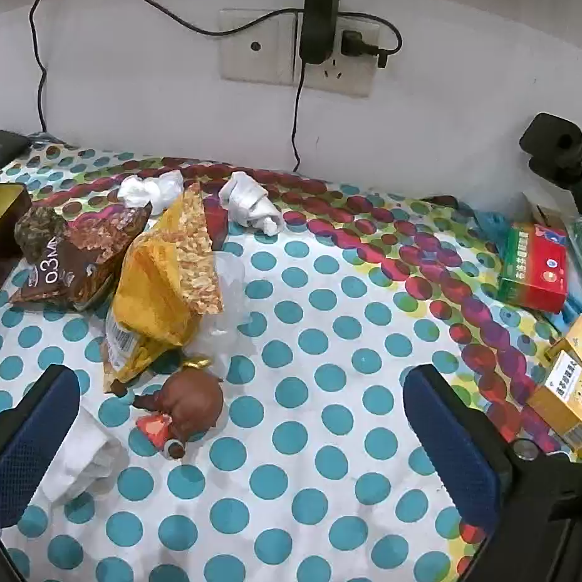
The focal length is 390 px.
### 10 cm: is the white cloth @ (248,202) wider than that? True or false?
false

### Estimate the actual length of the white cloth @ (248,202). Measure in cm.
7.1 cm

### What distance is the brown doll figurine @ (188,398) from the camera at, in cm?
22.3 cm

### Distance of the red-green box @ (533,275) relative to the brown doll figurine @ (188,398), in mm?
324 mm

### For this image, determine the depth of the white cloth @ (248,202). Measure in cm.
36.7 cm

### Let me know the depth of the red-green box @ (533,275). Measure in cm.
29.0 cm

